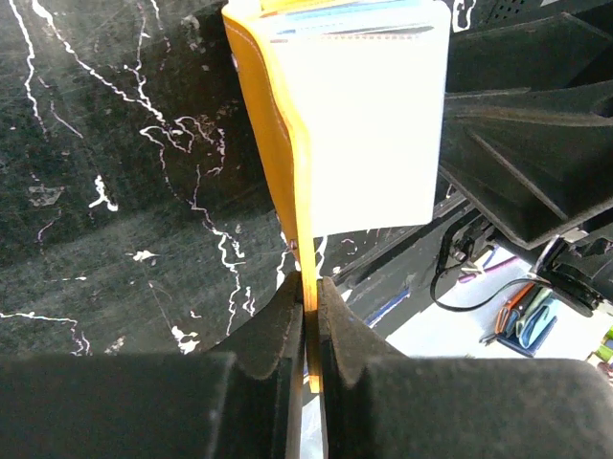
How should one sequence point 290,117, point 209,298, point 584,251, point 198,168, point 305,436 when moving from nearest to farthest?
1. point 290,117
2. point 198,168
3. point 209,298
4. point 584,251
5. point 305,436

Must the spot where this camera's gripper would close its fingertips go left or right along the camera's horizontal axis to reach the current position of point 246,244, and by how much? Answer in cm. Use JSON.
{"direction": "left", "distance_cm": 3.2}

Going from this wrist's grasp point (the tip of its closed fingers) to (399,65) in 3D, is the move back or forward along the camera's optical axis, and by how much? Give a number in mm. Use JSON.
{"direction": "back", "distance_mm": 28}

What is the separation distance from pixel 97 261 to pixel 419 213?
0.408 feet

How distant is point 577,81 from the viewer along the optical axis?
165 millimetres

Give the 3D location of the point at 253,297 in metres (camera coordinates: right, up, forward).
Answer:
(-0.031, -0.040, 0.241)

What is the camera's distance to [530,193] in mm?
161

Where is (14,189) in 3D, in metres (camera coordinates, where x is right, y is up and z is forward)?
(-0.091, 0.012, 0.130)

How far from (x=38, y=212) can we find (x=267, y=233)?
106 mm

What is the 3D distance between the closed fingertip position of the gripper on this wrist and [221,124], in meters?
0.072

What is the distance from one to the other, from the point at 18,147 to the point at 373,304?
0.960ft

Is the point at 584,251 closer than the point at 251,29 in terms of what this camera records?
No

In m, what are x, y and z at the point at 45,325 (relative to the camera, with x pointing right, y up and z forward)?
(-0.102, -0.038, 0.162)

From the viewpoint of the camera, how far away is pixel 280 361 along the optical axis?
72 millimetres

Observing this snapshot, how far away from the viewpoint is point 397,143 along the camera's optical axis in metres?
0.135

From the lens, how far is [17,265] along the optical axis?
143 millimetres

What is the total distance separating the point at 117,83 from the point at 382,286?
27.4 cm

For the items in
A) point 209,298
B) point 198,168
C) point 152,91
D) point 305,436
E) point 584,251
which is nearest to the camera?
point 152,91

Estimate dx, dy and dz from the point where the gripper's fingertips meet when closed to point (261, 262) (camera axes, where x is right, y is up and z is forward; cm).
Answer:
(-2.5, 0.1, 7.9)

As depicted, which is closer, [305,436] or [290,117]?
[290,117]

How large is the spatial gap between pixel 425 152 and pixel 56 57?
115 mm

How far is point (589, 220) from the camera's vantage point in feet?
0.516

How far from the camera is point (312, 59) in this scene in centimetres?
12.2

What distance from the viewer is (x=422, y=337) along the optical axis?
0.508 m

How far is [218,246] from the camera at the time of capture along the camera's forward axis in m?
0.200

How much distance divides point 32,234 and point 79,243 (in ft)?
0.052

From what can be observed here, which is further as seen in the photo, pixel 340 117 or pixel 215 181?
pixel 215 181
